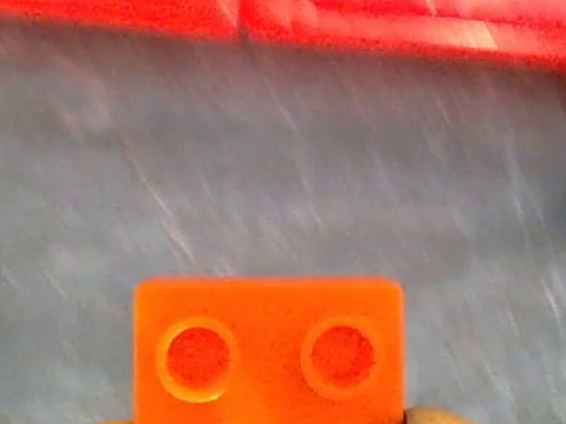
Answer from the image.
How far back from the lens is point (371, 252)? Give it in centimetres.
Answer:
About 19.7 centimetres
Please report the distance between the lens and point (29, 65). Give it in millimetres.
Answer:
About 199 millimetres
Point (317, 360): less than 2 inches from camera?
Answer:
No
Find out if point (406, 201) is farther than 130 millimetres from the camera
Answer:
Yes
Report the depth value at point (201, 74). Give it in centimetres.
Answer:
About 20.3 centimetres
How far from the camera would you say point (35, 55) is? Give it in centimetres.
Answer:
About 19.9 centimetres
